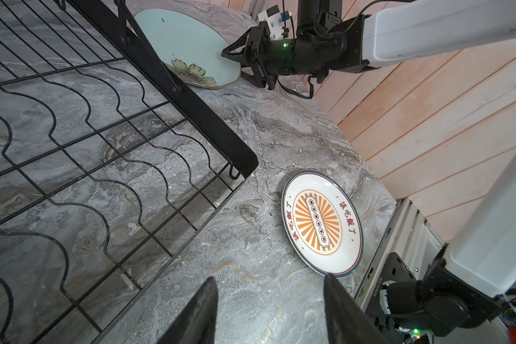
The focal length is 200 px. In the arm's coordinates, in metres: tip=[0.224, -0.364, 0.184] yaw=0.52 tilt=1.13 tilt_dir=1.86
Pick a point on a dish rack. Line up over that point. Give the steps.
Dish rack: pixel (120, 162)
Spot straight below the gripper: (198, 308)
Offset right in the image ≈ -0.126 m
Offset up in the image ≈ 0.142 m
Image right, in the arm's axes = (cos(yaw), sin(yaw)) = (cos(0.52), sin(0.52)) = (0.868, 0.497)
Image up, in the arm's axes = (-sin(yaw), cos(yaw)) = (-0.497, 0.868)
Move = offset right × image right + offset up × image up = -0.126 × (0.868, 0.497) + 0.142 × (-0.497, 0.868) = (-0.180, 0.061) m
Target = tip + move = (0.224, -0.364) + (-0.180, 0.061) = (0.044, -0.303) m
Length of the move = √((-0.180)² + 0.061²) = 0.190 m
Already lined up (within 0.02 m)? 0.190 ≥ 0.02, so no
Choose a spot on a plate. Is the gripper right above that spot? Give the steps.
Plate: pixel (322, 223)
Spot straight below the gripper: (198, 308)
Offset right in the image ≈ 0.192 m
Offset up in the image ≈ 0.124 m
Image right, in the arm's axes = (cos(yaw), sin(yaw)) = (cos(0.52), sin(0.52)) = (0.868, 0.497)
Image up, in the arm's axes = (-sin(yaw), cos(yaw)) = (-0.497, 0.868)
Move = offset right × image right + offset up × image up = 0.192 × (0.868, 0.497) + 0.124 × (-0.497, 0.868) = (0.105, 0.203) m
Target = tip + move = (0.224, -0.364) + (0.105, 0.203) = (0.329, -0.161) m
Length of the move = √(0.105² + 0.203²) = 0.229 m
Lined up (within 0.02 m)? 0.229 ≥ 0.02, so no
